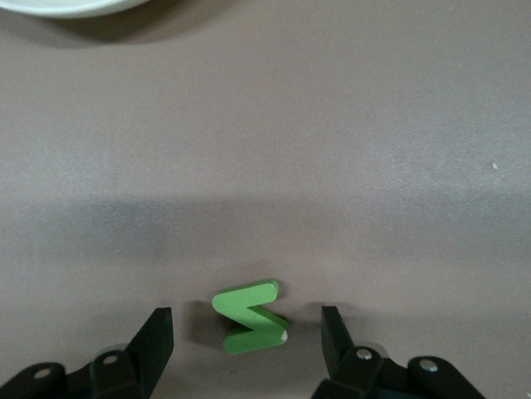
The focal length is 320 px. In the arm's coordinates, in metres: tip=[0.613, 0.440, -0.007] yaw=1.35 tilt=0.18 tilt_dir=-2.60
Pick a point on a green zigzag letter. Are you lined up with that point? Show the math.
Green zigzag letter: at (264, 330)
Spot straight below the gripper: (246, 317)
Gap right in the picture ≈ 0.011 m
Gap up in the picture ≈ -0.002 m
Picture right, in the arm's axes = (cos(yaw), sin(yaw)) = (cos(1.35), sin(1.35)) = (0.219, 0.976)
Picture up, in the arm's axes = (-sin(yaw), cos(yaw)) = (-0.976, 0.219)
Move = gap right · picture right + gap up · picture up = 0.011 · (0.219, 0.976) + (-0.002) · (-0.976, 0.219) = (0.004, 0.010) m
New position = tip + move = (0.613, 0.440) + (0.004, 0.010) = (0.617, 0.450) m
Length of the move = √(0.004² + 0.010²) = 0.011 m
Lined up (within 0.02 m)? 0.011 < 0.02, so yes
